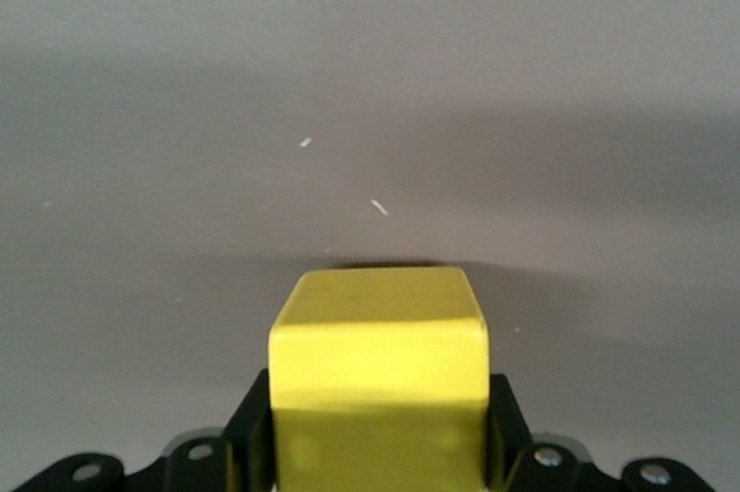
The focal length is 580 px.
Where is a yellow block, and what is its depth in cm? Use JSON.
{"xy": [379, 348], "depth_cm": 13.4}
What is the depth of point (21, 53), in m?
0.176
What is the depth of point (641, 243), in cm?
18.3
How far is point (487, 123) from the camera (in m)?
0.175
